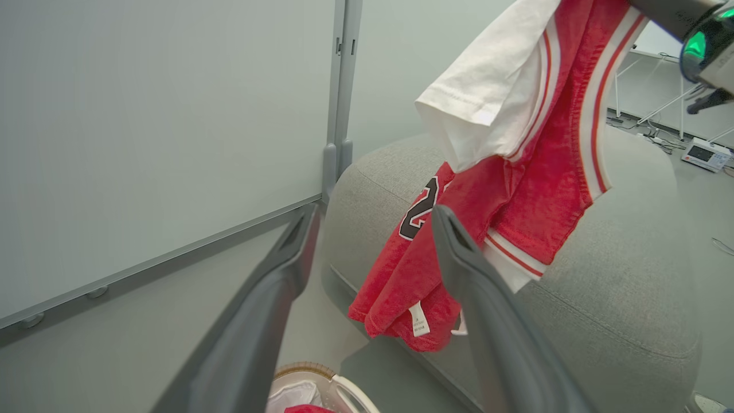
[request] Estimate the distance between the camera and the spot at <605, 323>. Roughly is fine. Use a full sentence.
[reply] From the look of it, the spot at <605, 323> is 29 centimeters from the camera.
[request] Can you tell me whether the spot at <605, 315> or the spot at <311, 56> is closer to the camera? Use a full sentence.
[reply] Between the spot at <605, 315> and the spot at <311, 56>, the one more in the foreground is the spot at <605, 315>.
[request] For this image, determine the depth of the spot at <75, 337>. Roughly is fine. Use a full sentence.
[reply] Relative to the camera, the spot at <75, 337> sits at a depth of 48 centimeters.
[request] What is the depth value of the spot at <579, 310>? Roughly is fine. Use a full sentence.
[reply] The camera sees the spot at <579, 310> at a depth of 30 centimeters.
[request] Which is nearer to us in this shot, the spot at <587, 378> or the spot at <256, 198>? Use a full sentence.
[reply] Between the spot at <587, 378> and the spot at <256, 198>, the one more in the foreground is the spot at <587, 378>.
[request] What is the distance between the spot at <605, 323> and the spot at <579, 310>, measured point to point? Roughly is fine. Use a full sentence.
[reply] The distance separating the spot at <605, 323> and the spot at <579, 310> is roughly 3 centimeters.
